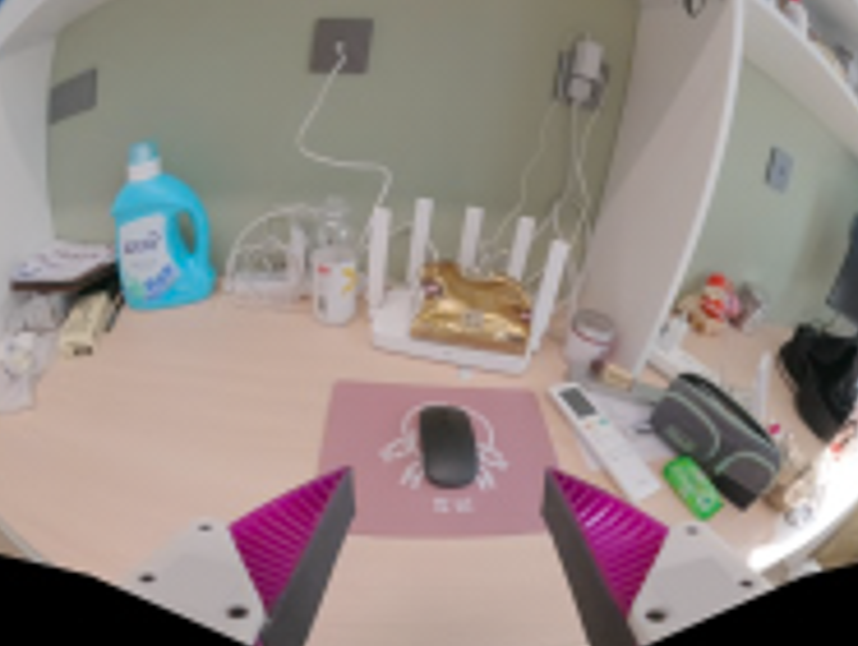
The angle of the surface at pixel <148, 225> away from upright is 5°.
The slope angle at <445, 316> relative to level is 46°.
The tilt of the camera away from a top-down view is 56°.
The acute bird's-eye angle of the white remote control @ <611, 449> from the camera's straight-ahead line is 29°.
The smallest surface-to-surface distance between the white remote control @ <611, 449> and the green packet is 0.017 m.
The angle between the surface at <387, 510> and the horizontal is 0°.
